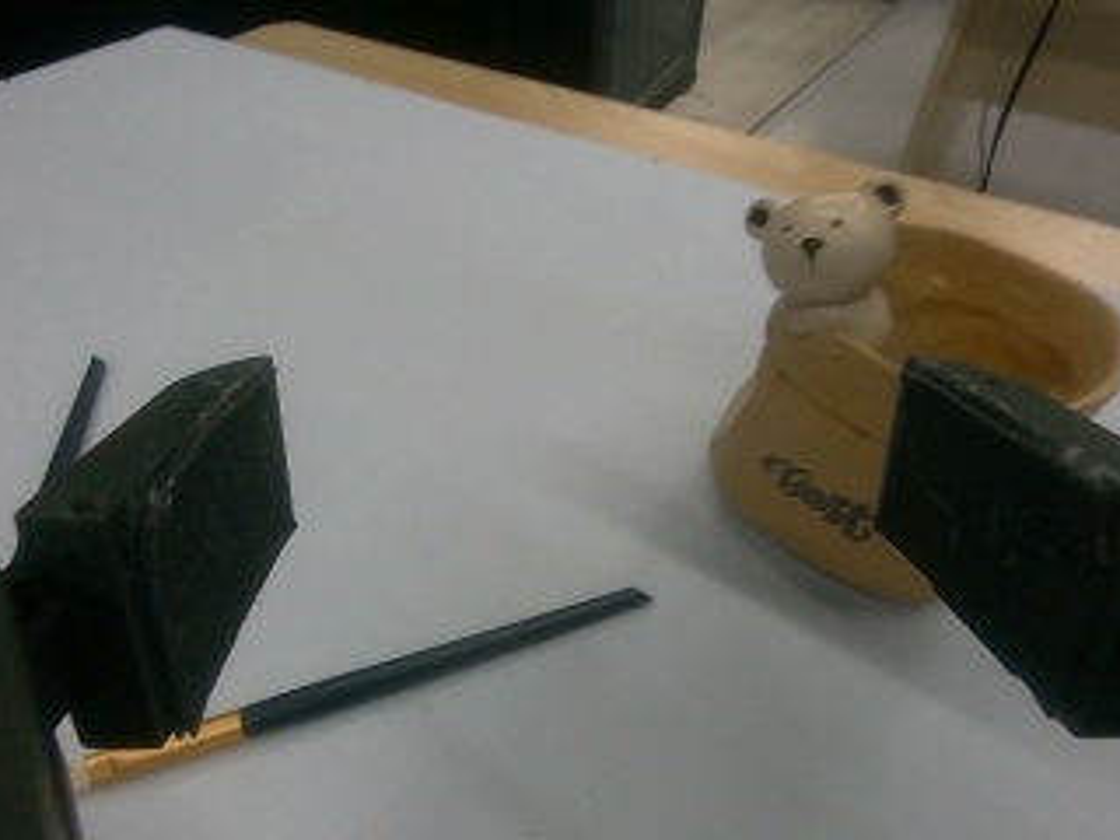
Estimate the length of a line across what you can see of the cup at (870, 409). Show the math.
Physical size ≈ 9.7 cm
Edge pixels: (790, 551), (970, 234)
Size in pixels = √((970 - 790)² + (551 - 234)²) = 365 px
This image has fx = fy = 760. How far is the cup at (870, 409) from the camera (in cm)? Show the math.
Distance from the camera = focal length · physical size / size in pixels = 760 · 9.7 / 365 = 20.2 cm
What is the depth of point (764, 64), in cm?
233.2
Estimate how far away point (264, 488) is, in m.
0.088
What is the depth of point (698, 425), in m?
0.259
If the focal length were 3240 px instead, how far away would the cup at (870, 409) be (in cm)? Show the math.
Distance from the camera = focal length · physical size / size in pixels = 3240 · 9.7 / 365 = 86.1 cm
